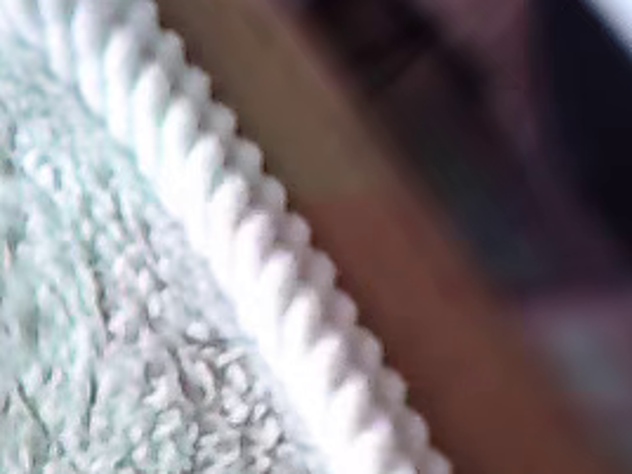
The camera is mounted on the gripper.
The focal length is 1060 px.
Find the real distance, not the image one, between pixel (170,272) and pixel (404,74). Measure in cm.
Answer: 4.1 cm
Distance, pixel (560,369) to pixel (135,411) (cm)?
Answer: 5.7 cm
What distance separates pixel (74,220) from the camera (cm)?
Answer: 15.0 cm
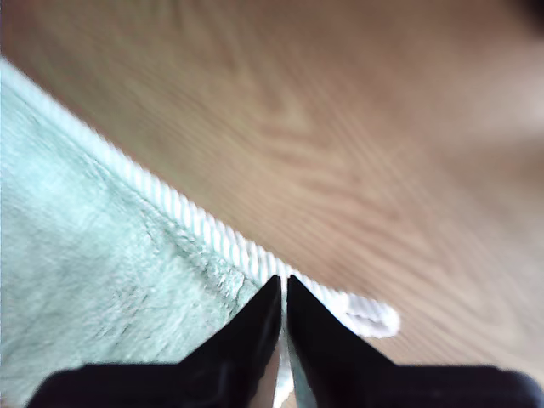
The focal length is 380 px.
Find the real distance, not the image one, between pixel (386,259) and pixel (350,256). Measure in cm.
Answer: 2.1 cm
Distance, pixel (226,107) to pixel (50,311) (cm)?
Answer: 14.3 cm
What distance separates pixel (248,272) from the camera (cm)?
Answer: 21.4 cm
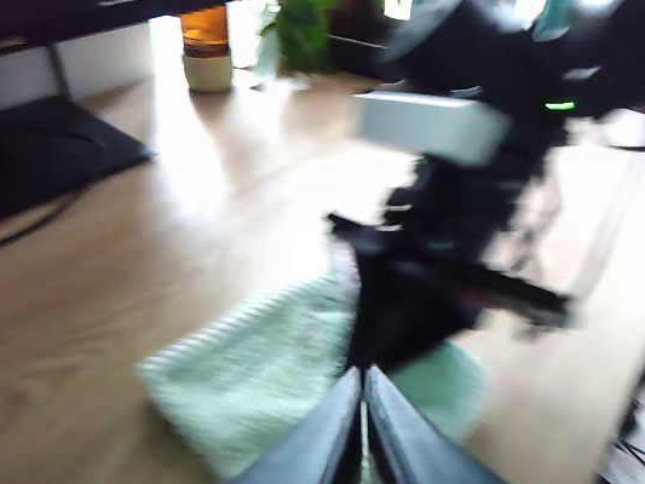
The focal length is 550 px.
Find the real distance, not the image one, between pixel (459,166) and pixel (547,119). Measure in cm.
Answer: 5.4 cm
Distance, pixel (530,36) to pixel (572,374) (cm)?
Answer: 19.6 cm
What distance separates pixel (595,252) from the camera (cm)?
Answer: 42.6 cm
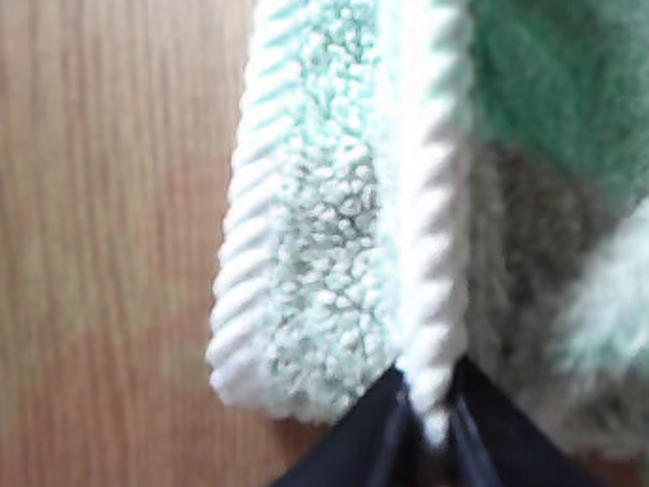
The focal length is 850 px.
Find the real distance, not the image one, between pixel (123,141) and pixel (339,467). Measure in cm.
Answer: 12.0 cm
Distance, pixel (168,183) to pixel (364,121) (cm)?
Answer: 4.8 cm
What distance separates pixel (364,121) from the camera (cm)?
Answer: 17.0 cm
